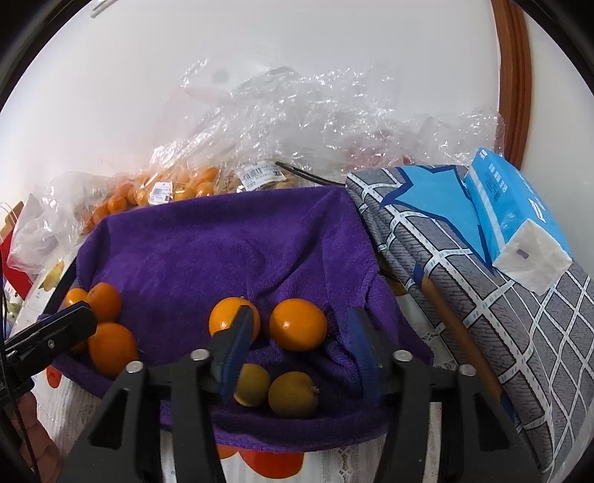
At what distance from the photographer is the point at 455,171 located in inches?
9.31

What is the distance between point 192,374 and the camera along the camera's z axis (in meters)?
0.06

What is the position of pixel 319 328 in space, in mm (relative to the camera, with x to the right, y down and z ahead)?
(10, 42, 123)

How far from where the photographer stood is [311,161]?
26.8 cm

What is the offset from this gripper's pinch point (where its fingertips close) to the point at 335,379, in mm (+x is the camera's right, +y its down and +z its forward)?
(18, 36, -14)

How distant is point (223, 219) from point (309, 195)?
0.311 feet

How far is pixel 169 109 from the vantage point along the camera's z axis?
293 millimetres

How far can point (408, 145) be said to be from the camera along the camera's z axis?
28.6 cm

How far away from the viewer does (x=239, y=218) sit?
0.23 meters

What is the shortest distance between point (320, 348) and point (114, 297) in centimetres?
18.0

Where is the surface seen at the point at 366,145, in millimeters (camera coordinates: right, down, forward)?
(91, -151, 288)

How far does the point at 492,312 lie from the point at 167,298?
23.6 cm

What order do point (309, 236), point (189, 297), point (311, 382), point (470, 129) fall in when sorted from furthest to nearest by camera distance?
point (470, 129), point (309, 236), point (189, 297), point (311, 382)

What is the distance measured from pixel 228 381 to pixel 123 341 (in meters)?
0.10

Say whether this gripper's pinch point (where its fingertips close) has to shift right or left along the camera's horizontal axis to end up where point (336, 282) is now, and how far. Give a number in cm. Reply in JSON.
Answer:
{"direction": "right", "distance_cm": 2.3}

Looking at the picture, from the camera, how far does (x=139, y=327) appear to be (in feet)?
0.49

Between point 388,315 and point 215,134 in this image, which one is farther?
point 215,134

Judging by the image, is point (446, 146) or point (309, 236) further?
point (446, 146)

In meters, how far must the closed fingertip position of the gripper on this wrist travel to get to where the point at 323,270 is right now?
0.06

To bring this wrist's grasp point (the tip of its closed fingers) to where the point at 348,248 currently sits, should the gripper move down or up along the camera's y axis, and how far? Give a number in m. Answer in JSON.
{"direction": "up", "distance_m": 0.039}

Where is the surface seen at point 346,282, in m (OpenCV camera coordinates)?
(0.029, 0.019, 0.145)

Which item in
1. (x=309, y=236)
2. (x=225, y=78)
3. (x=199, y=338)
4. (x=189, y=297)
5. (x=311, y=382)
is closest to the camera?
(x=311, y=382)

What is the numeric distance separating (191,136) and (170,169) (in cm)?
6.5

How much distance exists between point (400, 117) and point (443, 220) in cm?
24.3

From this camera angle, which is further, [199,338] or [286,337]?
[199,338]

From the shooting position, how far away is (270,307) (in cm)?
15.9

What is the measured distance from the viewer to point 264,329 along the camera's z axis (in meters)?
0.14
